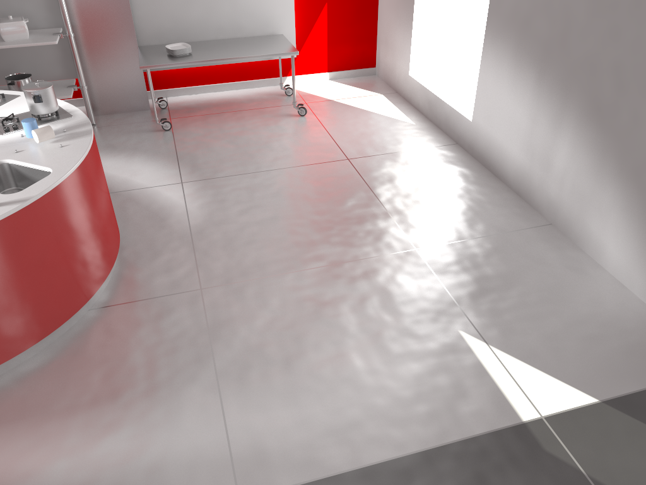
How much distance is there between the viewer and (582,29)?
140 inches

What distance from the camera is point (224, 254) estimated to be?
3.91 metres

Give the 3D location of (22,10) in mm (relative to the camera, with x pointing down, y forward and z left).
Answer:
(-2241, 5408, 2906)

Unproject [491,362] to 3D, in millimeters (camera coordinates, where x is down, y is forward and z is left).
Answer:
(652, 3053, -917)

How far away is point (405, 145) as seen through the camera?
536 cm

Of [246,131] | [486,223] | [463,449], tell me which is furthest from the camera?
[246,131]

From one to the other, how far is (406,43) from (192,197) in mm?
3075

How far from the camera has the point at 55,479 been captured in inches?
98.6

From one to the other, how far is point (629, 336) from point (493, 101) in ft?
7.45

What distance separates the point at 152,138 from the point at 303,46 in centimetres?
226

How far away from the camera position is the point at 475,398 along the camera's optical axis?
285 centimetres

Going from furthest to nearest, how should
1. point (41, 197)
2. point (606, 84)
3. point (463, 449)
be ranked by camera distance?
point (606, 84) > point (41, 197) > point (463, 449)

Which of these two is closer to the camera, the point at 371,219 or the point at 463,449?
the point at 463,449

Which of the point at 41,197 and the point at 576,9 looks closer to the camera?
the point at 41,197

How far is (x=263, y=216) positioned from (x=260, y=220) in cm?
5

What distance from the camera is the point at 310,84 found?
6844 millimetres

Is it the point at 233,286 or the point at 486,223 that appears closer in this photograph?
the point at 233,286

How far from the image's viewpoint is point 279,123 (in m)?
5.84

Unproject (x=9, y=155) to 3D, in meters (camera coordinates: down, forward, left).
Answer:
(-0.50, 3.23, 1.81)

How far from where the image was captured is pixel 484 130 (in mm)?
4877

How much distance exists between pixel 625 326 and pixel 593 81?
5.04 feet

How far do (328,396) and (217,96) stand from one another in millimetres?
4590

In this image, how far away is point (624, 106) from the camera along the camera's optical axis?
3340 millimetres
